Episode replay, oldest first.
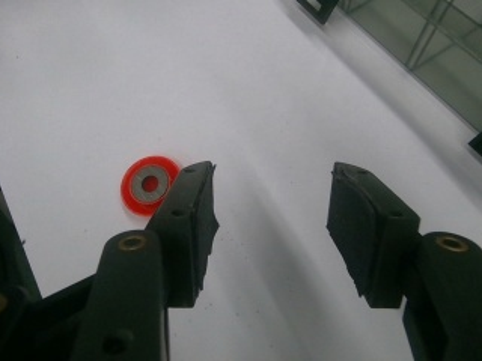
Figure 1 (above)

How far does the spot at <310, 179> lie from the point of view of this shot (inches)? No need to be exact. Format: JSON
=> {"value_in": 6}
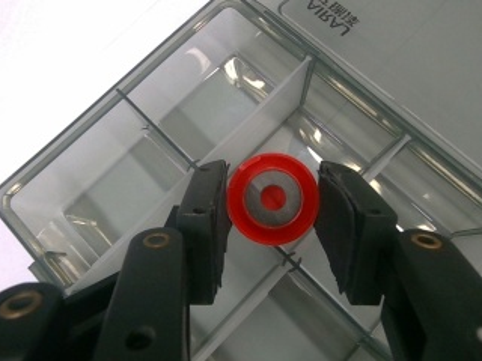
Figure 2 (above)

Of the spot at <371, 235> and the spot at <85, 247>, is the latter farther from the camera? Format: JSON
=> {"value": true}
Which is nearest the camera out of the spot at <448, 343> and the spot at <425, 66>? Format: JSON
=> {"value": "spot at <448, 343>"}
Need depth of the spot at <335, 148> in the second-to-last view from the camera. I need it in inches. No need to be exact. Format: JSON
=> {"value_in": 6}
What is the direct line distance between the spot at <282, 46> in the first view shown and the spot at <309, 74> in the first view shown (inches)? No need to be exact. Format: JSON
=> {"value_in": 1}
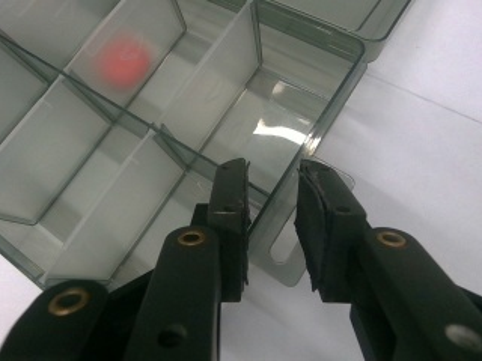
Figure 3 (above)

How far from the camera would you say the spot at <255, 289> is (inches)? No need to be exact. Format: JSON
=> {"value_in": 5}
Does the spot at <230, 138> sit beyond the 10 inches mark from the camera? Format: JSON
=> {"value": false}
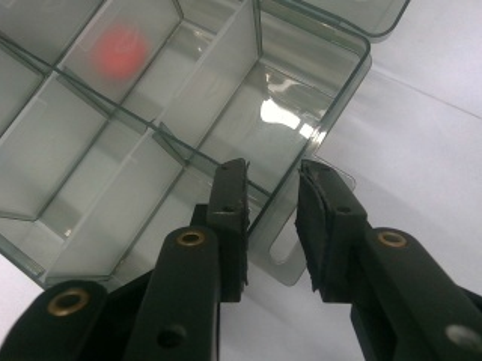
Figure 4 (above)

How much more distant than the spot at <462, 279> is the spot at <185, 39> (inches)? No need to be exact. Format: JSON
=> {"value_in": 2}
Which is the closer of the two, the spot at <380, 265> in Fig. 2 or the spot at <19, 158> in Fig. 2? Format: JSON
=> {"value": "spot at <380, 265> in Fig. 2"}
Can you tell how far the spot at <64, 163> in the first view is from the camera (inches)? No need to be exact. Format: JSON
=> {"value_in": 7}
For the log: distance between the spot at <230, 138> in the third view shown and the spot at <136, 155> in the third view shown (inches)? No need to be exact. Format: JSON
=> {"value_in": 2}
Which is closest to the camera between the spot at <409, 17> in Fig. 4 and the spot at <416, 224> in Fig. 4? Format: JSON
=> {"value": "spot at <416, 224> in Fig. 4"}
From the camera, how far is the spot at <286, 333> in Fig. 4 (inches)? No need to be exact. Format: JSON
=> {"value_in": 5}
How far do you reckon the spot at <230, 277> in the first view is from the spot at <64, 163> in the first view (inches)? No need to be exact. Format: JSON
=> {"value_in": 4}
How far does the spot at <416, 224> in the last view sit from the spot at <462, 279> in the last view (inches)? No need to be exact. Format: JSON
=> {"value_in": 1}
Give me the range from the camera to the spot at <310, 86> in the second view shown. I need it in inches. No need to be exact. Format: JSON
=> {"value_in": 7}
